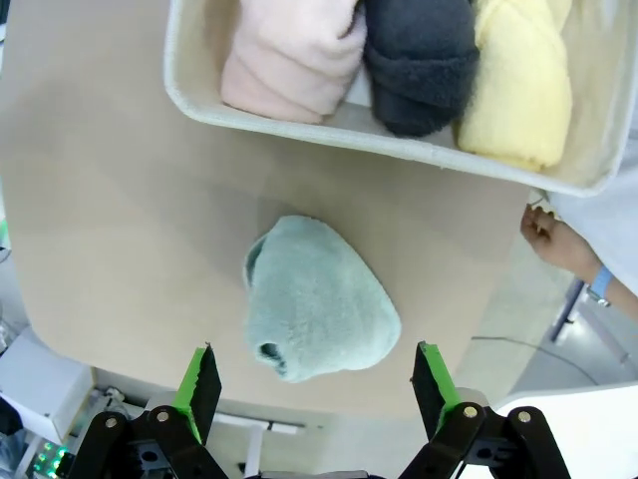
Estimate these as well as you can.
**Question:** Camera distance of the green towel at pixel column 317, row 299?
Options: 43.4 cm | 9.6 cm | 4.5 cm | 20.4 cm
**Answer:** 20.4 cm

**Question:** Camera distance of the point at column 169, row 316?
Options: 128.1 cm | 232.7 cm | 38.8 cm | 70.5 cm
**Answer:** 38.8 cm

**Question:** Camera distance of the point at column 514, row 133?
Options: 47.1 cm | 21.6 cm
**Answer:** 21.6 cm

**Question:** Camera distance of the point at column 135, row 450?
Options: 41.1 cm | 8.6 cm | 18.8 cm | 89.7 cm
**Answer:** 8.6 cm

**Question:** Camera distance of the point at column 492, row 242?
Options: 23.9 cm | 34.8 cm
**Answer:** 34.8 cm

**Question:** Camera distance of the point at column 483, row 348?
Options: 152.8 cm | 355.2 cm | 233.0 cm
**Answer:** 152.8 cm

